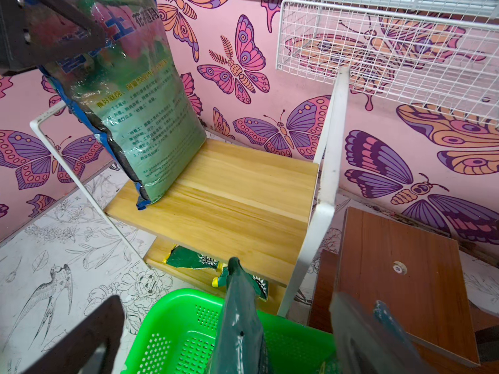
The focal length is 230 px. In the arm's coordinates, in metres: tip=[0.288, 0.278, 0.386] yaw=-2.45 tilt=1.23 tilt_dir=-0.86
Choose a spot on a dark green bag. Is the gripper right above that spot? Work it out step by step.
Dark green bag: pixel (238, 331)
Spot straight below the gripper: (234, 346)
Offset right in the image: about 0.003 m
Offset up in the image: about 0.008 m
Image right, in the arm's axes = (cos(yaw), sin(yaw)) = (cos(-2.45), sin(-2.45)) = (-0.770, -0.638)
Image up, in the arm's axes = (-sin(yaw), cos(yaw)) = (0.638, -0.770)
Move = offset right * image right + offset up * image up = 0.003 * (-0.770, -0.638) + 0.008 * (0.638, -0.770) = (0.003, -0.008) m
New position = tip + move = (0.288, 0.278) + (0.003, -0.008) = (0.291, 0.270) m
Distance to move = sqrt(0.003^2 + (-0.008)^2) = 0.009 m
Lined up (within 0.02 m)? 0.009 < 0.02, so yes
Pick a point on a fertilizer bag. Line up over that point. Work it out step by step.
Fertilizer bag: pixel (139, 123)
Spot straight below the gripper: (234, 346)
Offset right in the image: about -0.112 m
Offset up in the image: about 0.205 m
Image right, in the arm's axes = (cos(yaw), sin(yaw)) = (cos(-2.45), sin(-2.45)) = (-0.770, -0.638)
Image up, in the arm's axes = (-sin(yaw), cos(yaw)) = (0.638, -0.770)
Move = offset right * image right + offset up * image up = -0.112 * (-0.770, -0.638) + 0.205 * (0.638, -0.770) = (0.217, -0.086) m
New position = tip + move = (0.288, 0.278) + (0.217, -0.086) = (0.505, 0.192) m
Distance to move = sqrt(0.217^2 + (-0.086)^2) = 0.233 m
Lined up before the move (within 0.02 m)? 0.233 >= 0.02, so no
